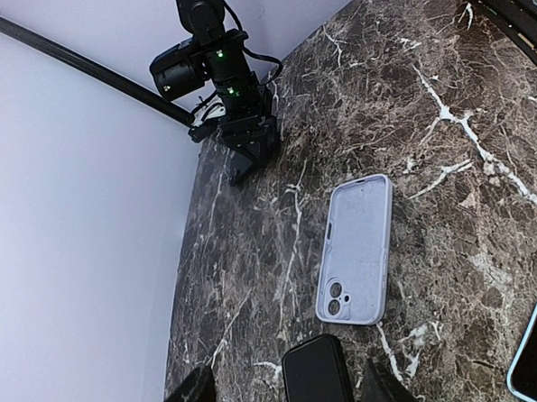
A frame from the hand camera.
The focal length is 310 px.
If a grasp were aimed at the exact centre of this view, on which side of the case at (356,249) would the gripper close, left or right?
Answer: Left
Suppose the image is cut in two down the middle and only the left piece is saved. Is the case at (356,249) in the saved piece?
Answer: No
